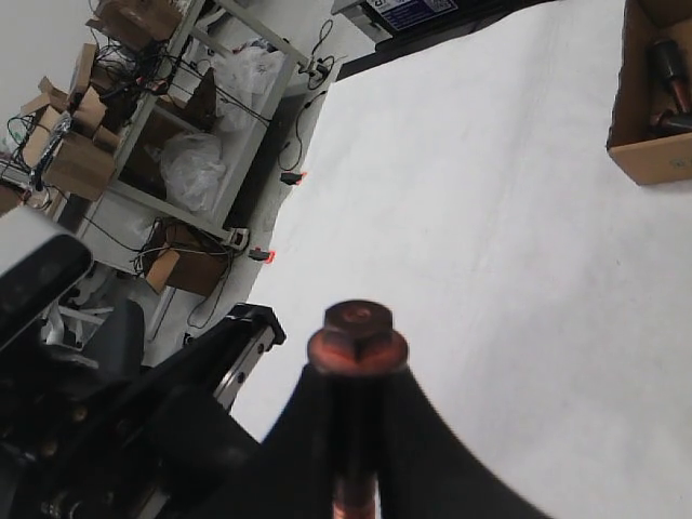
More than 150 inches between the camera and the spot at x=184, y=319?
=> no
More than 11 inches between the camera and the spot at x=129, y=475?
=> no
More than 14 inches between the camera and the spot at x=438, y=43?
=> yes
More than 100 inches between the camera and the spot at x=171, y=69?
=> no
